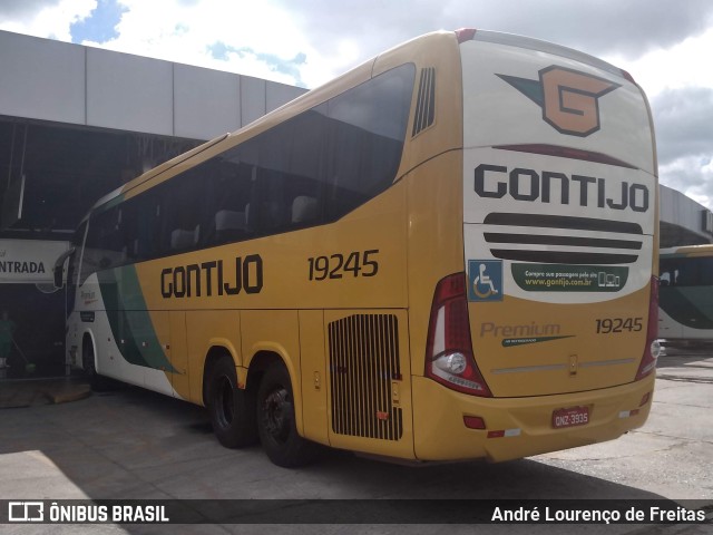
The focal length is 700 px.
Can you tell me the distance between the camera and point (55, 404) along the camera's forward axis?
40.7ft

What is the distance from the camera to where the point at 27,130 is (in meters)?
14.1

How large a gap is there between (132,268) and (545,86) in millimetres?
7613

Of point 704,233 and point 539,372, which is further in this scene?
point 704,233

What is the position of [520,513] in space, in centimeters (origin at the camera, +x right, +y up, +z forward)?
(134, -200, 568)

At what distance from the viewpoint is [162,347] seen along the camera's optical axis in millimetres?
10039

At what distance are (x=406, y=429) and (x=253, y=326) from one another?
2.75 metres

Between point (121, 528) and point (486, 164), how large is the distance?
4031mm

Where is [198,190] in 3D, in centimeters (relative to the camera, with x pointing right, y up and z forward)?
(-205, 101, 910)

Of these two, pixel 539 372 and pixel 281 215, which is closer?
pixel 539 372

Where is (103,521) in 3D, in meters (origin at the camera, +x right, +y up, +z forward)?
(-2.07, -2.07, 5.71)

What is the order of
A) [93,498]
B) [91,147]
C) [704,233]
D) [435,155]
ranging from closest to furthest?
[435,155] → [93,498] → [91,147] → [704,233]

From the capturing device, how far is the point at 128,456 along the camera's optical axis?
8.09m

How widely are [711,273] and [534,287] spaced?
21236 mm

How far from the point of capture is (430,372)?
204 inches

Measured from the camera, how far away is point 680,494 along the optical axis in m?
6.29

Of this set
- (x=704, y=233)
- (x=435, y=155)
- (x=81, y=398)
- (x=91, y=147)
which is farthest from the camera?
(x=704, y=233)

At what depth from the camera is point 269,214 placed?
7.38m

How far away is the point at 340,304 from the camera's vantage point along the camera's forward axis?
20.0 feet

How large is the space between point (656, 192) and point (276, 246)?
3.69 m

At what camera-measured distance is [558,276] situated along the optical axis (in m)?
5.59

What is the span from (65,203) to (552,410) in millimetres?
17535

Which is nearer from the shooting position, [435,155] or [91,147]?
[435,155]
